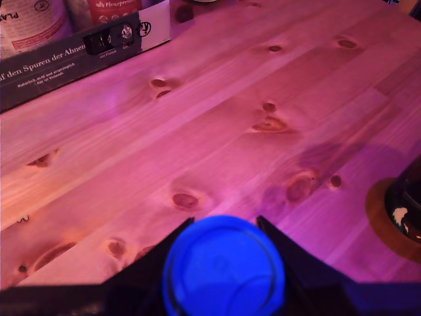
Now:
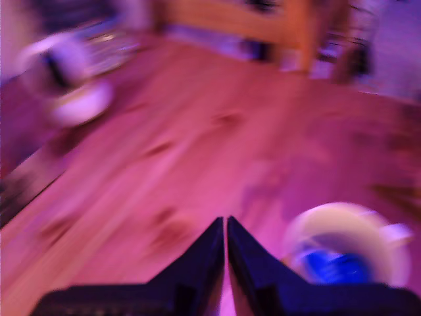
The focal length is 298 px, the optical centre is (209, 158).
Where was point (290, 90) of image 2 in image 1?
[412, 38]
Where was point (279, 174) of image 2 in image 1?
[389, 108]
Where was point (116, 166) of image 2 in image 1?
[224, 51]
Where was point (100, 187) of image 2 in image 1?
[206, 64]
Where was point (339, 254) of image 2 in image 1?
out of view
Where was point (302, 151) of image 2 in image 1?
[416, 95]
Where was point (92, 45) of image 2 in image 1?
out of view
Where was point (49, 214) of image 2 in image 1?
[155, 72]
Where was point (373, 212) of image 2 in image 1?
out of view
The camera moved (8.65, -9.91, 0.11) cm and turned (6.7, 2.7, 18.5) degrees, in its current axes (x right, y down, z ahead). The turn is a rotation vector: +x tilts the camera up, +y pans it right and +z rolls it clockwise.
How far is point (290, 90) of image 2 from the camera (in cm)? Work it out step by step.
Same point in image 1: (412, 38)
Lens distortion: small
Without the rotation = (412, 38) rotated by (-6.7, -2.7, -18.5) degrees = (344, 28)
Parallax in y = 28 - 90 = -62 px
Pixels from centre = 28 - 158 = -130 px
Depth = (focal length * move down - pixels from centre * move ahead) / parallax = (298 * (-9.91) - (-130) * 0.11) / (-62) = (-2953.18 - (-14.3)) / (-62) = -2938.88 / (-62) = 47.4 cm
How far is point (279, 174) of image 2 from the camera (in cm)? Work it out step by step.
Same point in image 1: (389, 108)
Lens distortion: small
Without the rotation = (389, 108) rotated by (-6.7, -2.7, -18.5) degrees = (348, 94)
Parallax in y = 94 - 174 = -80 px
Pixels from centre = 94 - 158 = -64 px
Depth = (focal length * move down - pixels from centre * move ahead) / parallax = (298 * (-9.91) - (-64) * 0.11) / (-80) = (-2953.18 - (-7.04)) / (-80) = -2946.14 / (-80) = 36.8 cm
